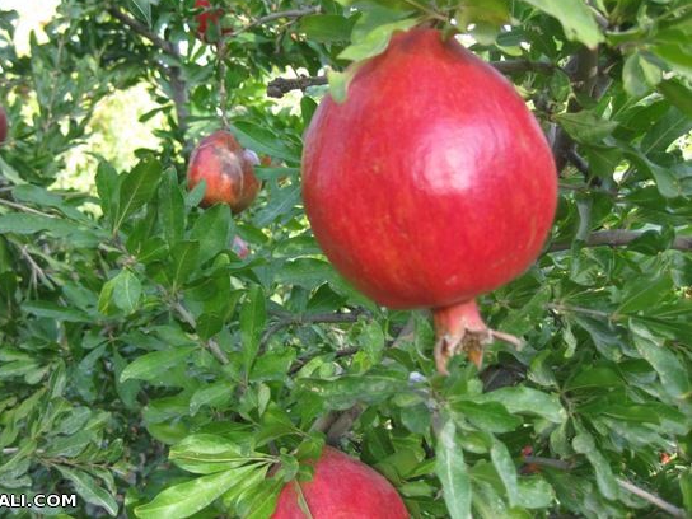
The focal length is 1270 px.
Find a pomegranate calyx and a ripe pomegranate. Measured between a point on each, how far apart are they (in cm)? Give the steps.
Pomegranate calyx: at (464, 335), depth ≈ 47.0 cm
Ripe pomegranate: at (430, 183), depth ≈ 42.7 cm
Gap in the image plane ≈ 5.8 cm
Depth gap = 47.0 - 42.7 = 4.3 cm
Straight-line distance = √(gap in the image plane² + depth gap²) = √(5.8² + 4.3²) = 7.2 cm
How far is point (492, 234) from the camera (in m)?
0.434
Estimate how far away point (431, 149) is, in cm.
42.9
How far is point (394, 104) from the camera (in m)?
0.439
